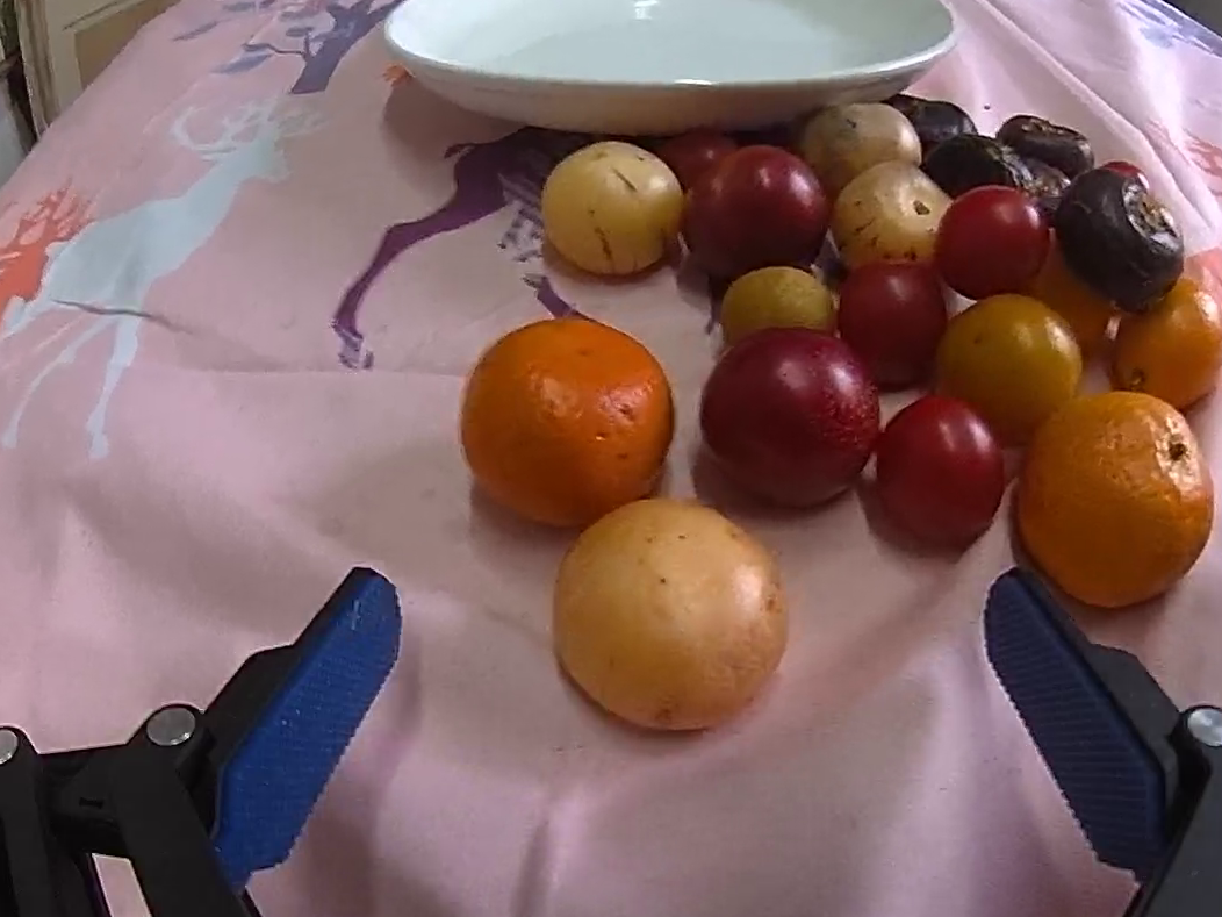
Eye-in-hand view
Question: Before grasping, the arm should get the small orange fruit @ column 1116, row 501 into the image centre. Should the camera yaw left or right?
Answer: right

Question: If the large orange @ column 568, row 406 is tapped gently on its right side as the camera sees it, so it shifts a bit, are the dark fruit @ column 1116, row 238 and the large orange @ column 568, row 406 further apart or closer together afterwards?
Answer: further apart

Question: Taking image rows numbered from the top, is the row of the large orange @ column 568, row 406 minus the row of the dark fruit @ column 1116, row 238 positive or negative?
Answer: positive

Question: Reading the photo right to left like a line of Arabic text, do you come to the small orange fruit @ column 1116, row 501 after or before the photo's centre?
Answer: before

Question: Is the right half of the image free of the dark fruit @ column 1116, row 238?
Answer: no

